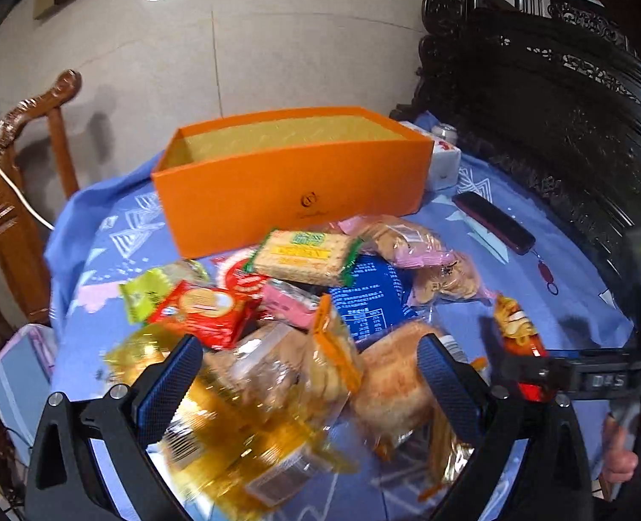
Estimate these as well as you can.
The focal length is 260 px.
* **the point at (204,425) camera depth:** 110mm.
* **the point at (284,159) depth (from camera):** 245mm.
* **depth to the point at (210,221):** 262mm.
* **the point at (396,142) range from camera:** 272mm.
